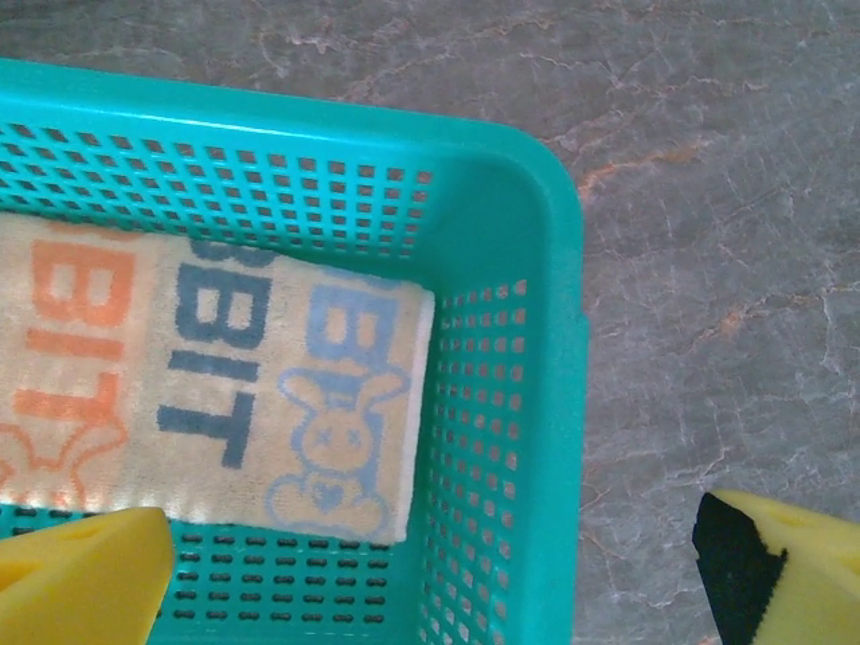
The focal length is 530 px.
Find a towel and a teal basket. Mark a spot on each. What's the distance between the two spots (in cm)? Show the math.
Towel: pixel (210, 382), depth ≈ 24.0 cm
Teal basket: pixel (458, 207), depth ≈ 20.7 cm
Gap in the image plane ≈ 13.2 cm
Depth gap = 24.0 - 20.7 = 3.3 cm
Distance = √(gap in the image plane² + depth gap²) = √(13.2² + 3.3²) = 13.6 cm
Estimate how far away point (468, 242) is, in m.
0.22
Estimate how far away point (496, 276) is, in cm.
21.2
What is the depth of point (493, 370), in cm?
20.9
